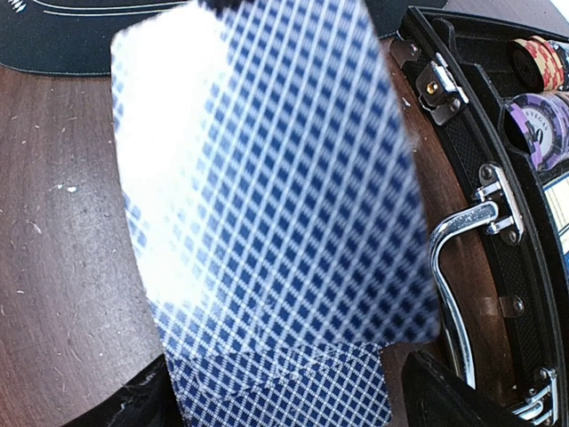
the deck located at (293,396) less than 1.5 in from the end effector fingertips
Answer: Yes.
